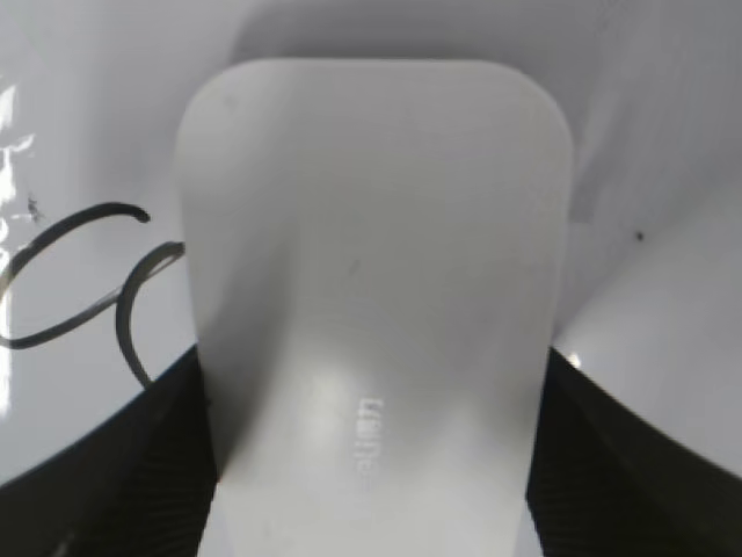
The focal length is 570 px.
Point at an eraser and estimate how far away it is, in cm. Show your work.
Pixel: (371, 290)
Edge pixels: (194, 308), (554, 308)
Size in the image = 554 - 194 = 360 px
Real size ≈ 6.3 cm
Depth = focal length · real size / size in the image = 570 · 6.3 / 360 = 10.0 cm
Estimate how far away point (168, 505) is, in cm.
8.6
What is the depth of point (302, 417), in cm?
10.6
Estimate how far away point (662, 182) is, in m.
0.13
